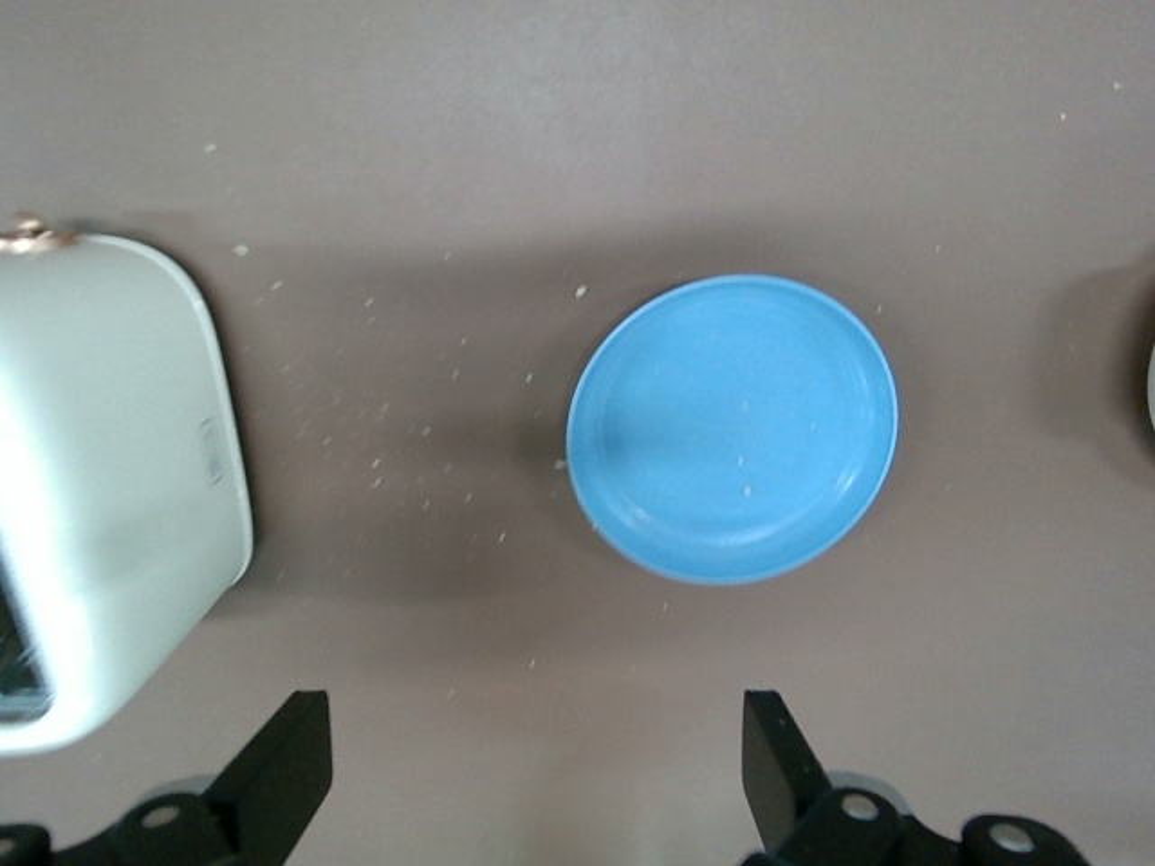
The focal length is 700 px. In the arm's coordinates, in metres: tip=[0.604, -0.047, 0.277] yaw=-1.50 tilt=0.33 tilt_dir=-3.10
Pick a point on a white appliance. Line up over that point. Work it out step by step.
White appliance: at (101, 486)
Going straight down, the gripper lands at: (568, 355)
Gap right in the image ≈ -0.205 m
Gap up in the image ≈ -0.016 m
Image right, in the arm's axes = (cos(yaw), sin(yaw)) = (cos(-1.50), sin(-1.50)) = (0.071, -0.997)
Image up, in the arm's axes = (-sin(yaw), cos(yaw)) = (0.997, 0.071)
Move = gap right × image right + gap up × image up = -0.205 × (0.071, -0.997) + (-0.016) × (0.997, 0.071) = (-0.031, 0.203) m
Target = tip + move = (0.604, -0.047) + (-0.031, 0.203) = (0.573, 0.156) m
Distance to move = √((-0.031)² + 0.203²) = 0.205 m
Lined up before the move (within 0.02 m)? 0.205 ≥ 0.02, so no
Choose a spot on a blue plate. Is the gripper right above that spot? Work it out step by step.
Blue plate: at (733, 424)
Going straight down, the gripper lands at: (568, 355)
Gap right in the image ≈ 0.102 m
Gap up in the image ≈ -0.045 m
Image right, in the arm's axes = (cos(yaw), sin(yaw)) = (cos(-1.50), sin(-1.50)) = (0.071, -0.997)
Image up, in the arm's axes = (-sin(yaw), cos(yaw)) = (0.997, 0.071)
Move = gap right × image right + gap up × image up = 0.102 × (0.071, -0.997) + (-0.045) × (0.997, 0.071) = (-0.038, -0.105) m
Target = tip + move = (0.604, -0.047) + (-0.038, -0.105) = (0.566, -0.152) m
Distance to move = √((-0.038)² + (-0.105)²) = 0.112 m
Lined up (within 0.02 m)? 0.112 ≥ 0.02, so no
